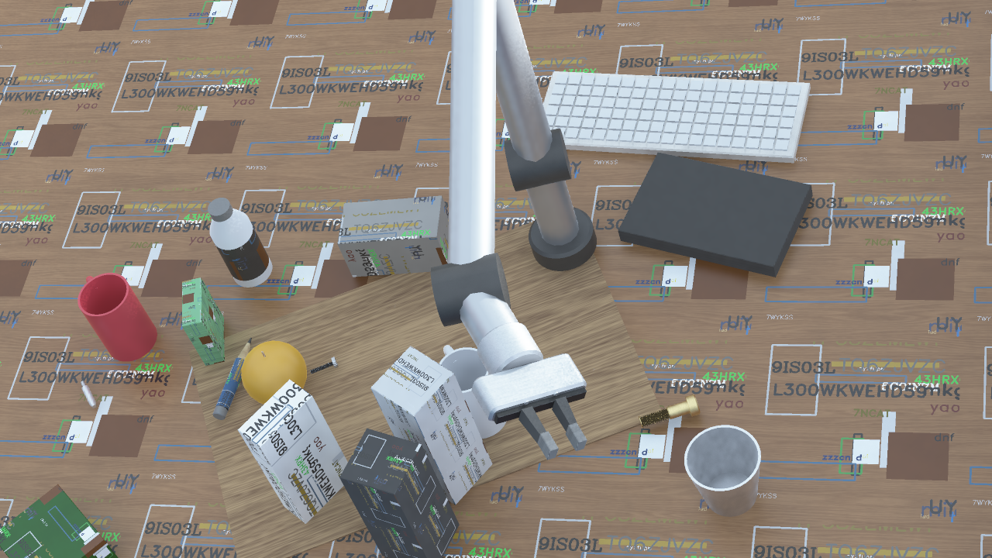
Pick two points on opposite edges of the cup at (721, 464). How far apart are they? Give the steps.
True span ≈ 9.9 cm
Opposite edges: (717, 513), (725, 426)
Apparent span = √((725 - 717)² + (513 - 426)²) = 87 px
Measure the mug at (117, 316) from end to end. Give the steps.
True span ≈ 12.6 cm
Opposite edges: (90, 276), (143, 355)
Apparent span = √((143 - 90)² + (355 - 276)²) = 95 px
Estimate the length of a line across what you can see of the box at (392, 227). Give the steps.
True span ≈ 9.8 cm
Opposite edges: (390, 199), (396, 273)
Apparent span = √((396 - 390)² + (273 - 199)²) = 74 px
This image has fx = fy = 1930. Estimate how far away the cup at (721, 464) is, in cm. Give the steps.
Distance = focal length · true span / apparent span = 1930 · 9.9 / 87 = 219.6 cm
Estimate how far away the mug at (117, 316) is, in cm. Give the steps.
Distance = focal length · true span / apparent span = 1930 · 12.6 / 95 = 256.0 cm
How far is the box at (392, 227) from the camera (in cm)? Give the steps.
Distance = focal length · true span / apparent span = 1930 · 9.8 / 74 = 255.6 cm
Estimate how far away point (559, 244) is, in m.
2.46
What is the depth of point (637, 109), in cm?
260.2
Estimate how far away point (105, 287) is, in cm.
253.1
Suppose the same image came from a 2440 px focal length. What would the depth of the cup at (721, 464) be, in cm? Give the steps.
Distance = focal length · true span / apparent span = 2440 · 9.9 / 87 = 277.7 cm
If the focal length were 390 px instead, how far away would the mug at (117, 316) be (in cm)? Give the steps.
Distance = focal length · true span / apparent span = 390 · 12.6 / 95 = 51.7 cm
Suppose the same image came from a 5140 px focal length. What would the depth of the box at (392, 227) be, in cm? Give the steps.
Distance = focal length · true span / apparent span = 5140 · 9.8 / 74 = 680.7 cm
